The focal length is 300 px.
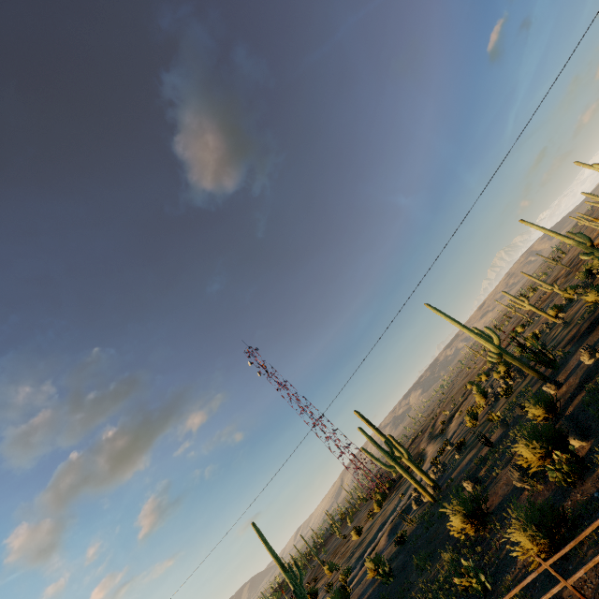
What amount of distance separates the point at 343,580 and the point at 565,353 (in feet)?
112

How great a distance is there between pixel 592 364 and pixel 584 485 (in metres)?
11.0

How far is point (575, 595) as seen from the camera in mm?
7117

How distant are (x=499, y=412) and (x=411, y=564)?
56.9 ft

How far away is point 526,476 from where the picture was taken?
13219 millimetres

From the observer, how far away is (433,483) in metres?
27.7

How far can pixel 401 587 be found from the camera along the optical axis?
1697 centimetres

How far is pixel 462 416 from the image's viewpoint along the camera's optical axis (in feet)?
188

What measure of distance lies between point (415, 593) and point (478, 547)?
5754 millimetres

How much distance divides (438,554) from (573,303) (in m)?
41.0

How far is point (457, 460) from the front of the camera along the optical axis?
95.6 ft

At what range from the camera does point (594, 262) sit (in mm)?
41375

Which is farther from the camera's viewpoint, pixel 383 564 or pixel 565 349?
pixel 565 349

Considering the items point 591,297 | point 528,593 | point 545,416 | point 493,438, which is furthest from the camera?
point 591,297

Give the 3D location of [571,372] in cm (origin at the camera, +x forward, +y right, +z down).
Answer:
(1986, 1803, 487)

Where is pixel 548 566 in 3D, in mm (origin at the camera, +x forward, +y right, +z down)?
(7074, 5891, 6312)

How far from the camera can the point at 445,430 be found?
6825 cm

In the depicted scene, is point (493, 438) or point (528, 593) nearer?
point (528, 593)

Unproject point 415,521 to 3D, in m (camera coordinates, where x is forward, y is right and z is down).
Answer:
(25.52, 9.85, 18.94)

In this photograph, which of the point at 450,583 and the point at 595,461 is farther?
the point at 450,583

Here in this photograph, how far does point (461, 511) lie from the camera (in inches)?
586

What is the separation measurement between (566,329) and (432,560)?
2721cm

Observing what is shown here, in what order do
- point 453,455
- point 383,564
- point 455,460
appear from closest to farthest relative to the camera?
point 383,564
point 455,460
point 453,455
